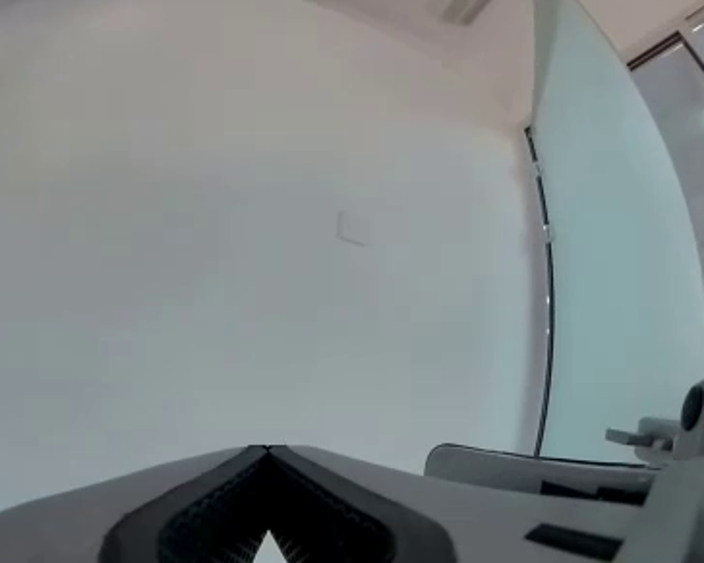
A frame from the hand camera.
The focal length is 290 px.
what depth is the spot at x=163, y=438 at About 49.7 cm
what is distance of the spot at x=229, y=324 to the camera About 62.4 cm
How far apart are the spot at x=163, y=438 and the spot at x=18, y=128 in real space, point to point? About 93.9 cm
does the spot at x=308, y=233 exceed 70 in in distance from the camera No
